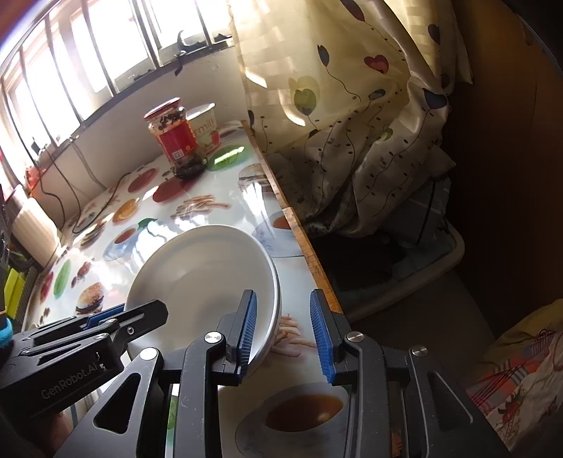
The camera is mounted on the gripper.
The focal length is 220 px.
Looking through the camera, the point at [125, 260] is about 24 cm away.
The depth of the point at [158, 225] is 27 cm.
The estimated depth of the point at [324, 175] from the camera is 39 cm.
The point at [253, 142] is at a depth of 37 cm.
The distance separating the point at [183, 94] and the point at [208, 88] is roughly 6 cm.
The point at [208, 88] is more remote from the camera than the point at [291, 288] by 25 cm.
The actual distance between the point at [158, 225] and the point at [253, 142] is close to 22 cm.
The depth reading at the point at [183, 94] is 41 cm.
